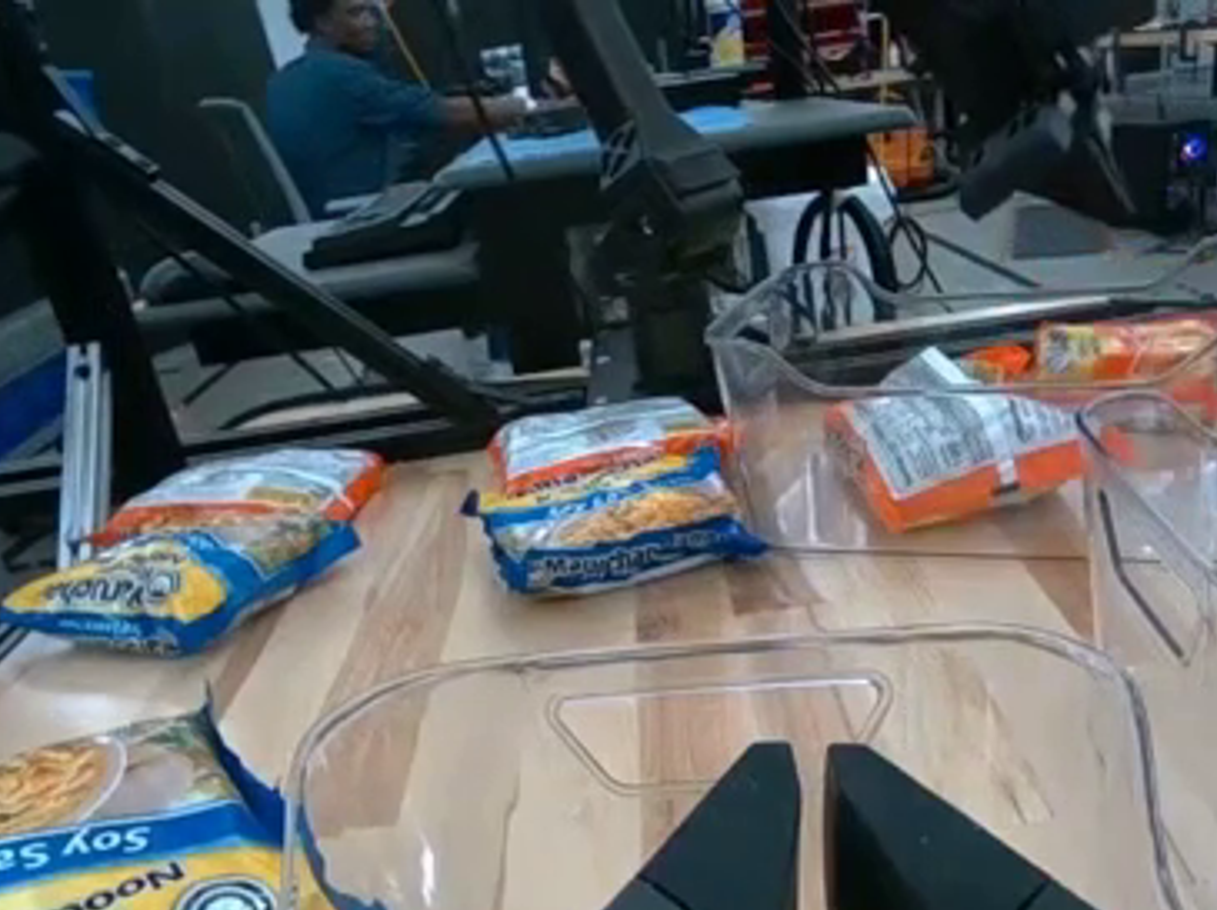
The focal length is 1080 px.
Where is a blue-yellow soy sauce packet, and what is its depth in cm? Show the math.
Pixel: (638, 521)
Opposite edges: (494, 552), (735, 501)
Apparent size = √((735 - 494)² + (552 - 501)²) = 246 px
Real size ≈ 11.8 cm
Distance from the camera = focal length · real size / apparent size = 1080 · 11.8 / 246 = 51.8 cm
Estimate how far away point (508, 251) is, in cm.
90.5
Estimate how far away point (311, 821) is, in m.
0.41
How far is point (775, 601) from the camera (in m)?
0.50
